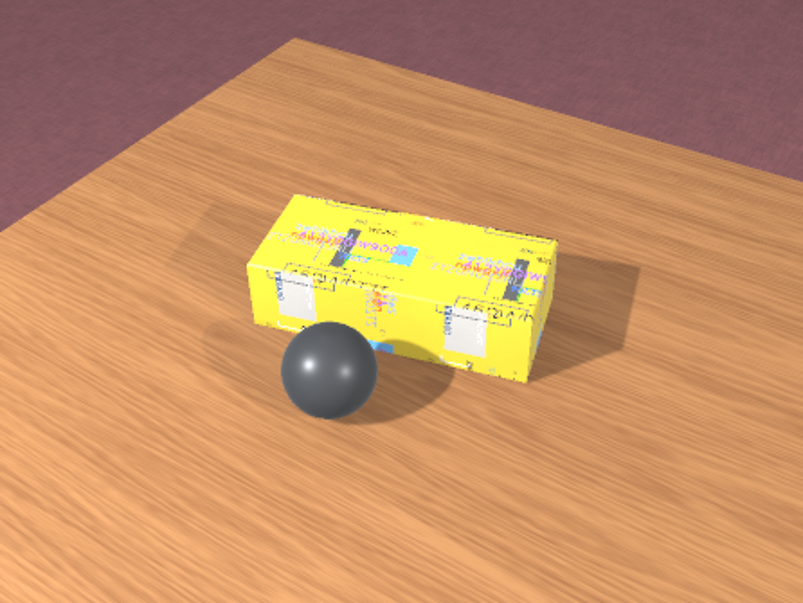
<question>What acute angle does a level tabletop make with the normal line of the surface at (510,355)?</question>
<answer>~0°</answer>
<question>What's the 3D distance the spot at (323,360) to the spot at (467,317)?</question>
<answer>~7 centimetres</answer>
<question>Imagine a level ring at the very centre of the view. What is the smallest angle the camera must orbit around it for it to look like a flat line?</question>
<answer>~41°</answer>
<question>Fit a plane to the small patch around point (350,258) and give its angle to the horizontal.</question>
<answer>~0°</answer>
